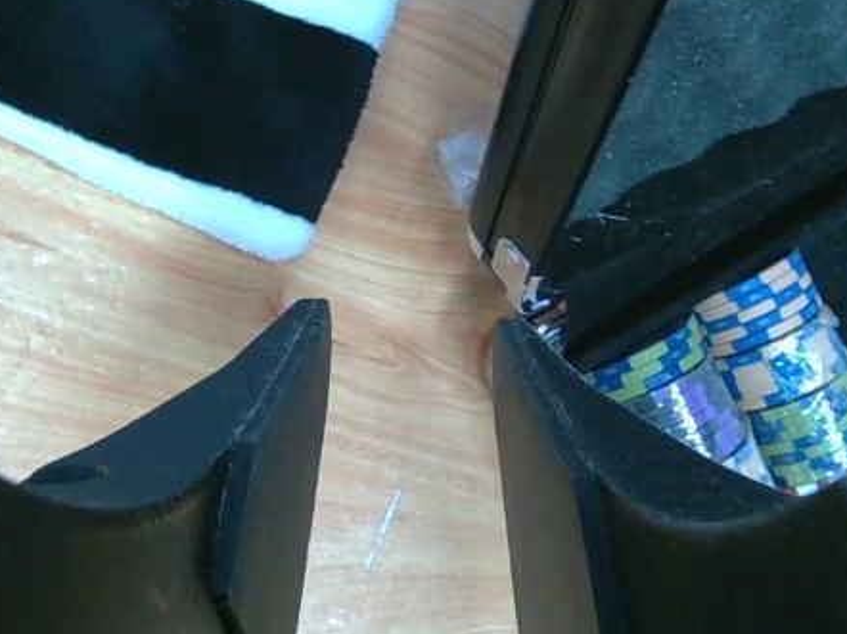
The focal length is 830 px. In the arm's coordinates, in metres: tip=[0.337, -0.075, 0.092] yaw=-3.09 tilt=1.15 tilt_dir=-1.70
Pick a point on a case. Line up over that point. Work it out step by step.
Case: at (690, 575)
Where the gripper would land: (303, 363)
Offset right in the image: about -0.020 m (measured parallel to the ground, though from here the point appears right of the landing spot)
Offset up in the image: about -0.026 m
Image right, in the arm's axes = (cos(yaw), sin(yaw)) = (cos(-3.09), sin(-3.09)) = (-0.999, -0.052)
Image up, in the arm's axes = (-sin(yaw), cos(yaw)) = (0.052, -0.999)
Move = offset right * image right + offset up * image up = -0.020 * (-0.999, -0.052) + (-0.026) * (0.052, -0.999) = (0.019, 0.027) m
New position = tip + move = (0.337, -0.075) + (0.019, 0.027) = (0.356, -0.048) m
Length of the move = sqrt(0.019^2 + 0.027^2) = 0.033 m
Already lined up (within 0.02 m)? 0.033 >= 0.02, so no
